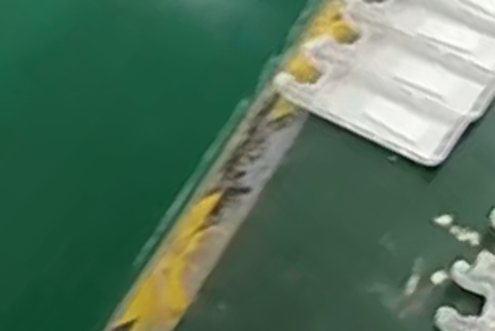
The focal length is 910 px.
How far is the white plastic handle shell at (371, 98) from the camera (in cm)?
51.3
